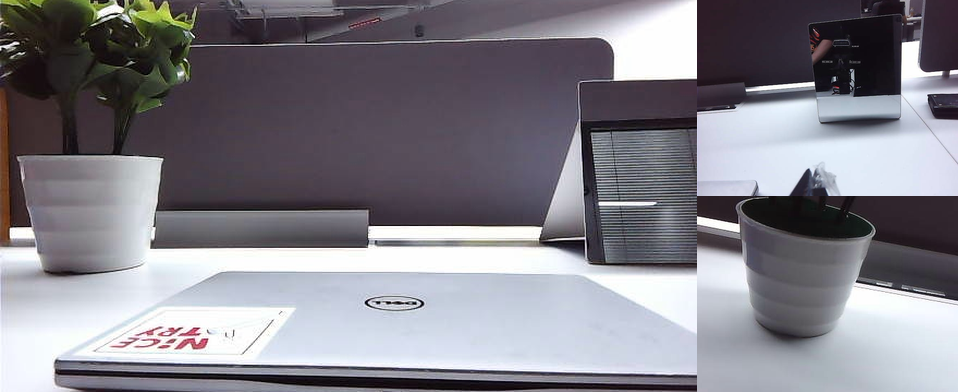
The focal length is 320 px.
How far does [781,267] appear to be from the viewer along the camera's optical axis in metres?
0.344

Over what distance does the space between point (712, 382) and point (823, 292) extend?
14.4 cm

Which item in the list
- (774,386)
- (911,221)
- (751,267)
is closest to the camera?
(774,386)

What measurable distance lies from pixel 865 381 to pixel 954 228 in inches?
17.34

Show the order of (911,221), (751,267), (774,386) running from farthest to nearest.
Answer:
(911,221)
(751,267)
(774,386)

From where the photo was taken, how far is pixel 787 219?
40.2 cm

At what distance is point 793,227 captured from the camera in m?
0.396

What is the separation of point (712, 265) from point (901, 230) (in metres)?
0.364

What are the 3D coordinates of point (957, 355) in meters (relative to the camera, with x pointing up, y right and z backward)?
(-0.080, 0.170, -0.411)

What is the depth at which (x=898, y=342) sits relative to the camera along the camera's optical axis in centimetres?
41.7

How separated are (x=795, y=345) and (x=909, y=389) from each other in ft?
0.455

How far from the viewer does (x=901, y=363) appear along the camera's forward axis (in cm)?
37.7

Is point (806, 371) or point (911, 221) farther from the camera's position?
point (911, 221)

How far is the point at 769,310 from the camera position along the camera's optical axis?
38.1cm

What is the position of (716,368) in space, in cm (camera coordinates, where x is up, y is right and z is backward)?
(-7.4, -11.0, -32.8)

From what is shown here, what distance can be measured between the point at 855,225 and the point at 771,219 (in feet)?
0.335

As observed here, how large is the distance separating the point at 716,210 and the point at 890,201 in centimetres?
34.7

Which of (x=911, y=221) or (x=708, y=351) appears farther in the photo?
(x=911, y=221)

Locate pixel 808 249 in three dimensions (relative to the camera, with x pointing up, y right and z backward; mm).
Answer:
(44, -19, -327)

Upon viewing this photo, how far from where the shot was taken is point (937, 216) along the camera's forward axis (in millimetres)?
642

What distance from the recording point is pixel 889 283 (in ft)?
1.935

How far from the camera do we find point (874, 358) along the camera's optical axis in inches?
14.89

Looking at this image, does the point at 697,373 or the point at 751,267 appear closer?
the point at 697,373
